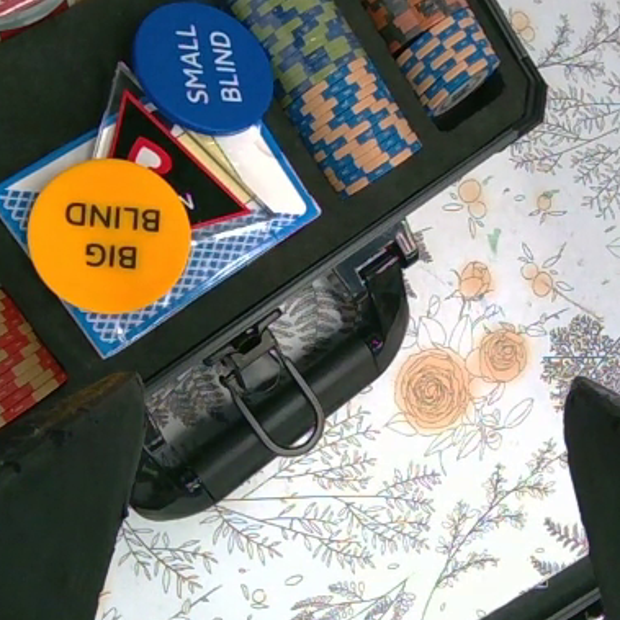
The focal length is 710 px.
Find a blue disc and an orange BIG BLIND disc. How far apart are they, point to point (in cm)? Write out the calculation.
Blue disc: pixel (203, 69), depth ≈ 23.5 cm
Orange BIG BLIND disc: pixel (107, 221), depth ≈ 21.8 cm
Difference in the image plane ≈ 5.9 cm
Depth difference = 23.5 - 21.8 = 1.7 cm
Straight-line distance = √(difference in the image plane² + depth difference²) = √(5.9² + 1.7²) = 6.1 cm
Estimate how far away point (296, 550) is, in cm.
31.1
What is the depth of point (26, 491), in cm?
9.8
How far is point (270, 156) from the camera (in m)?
0.25
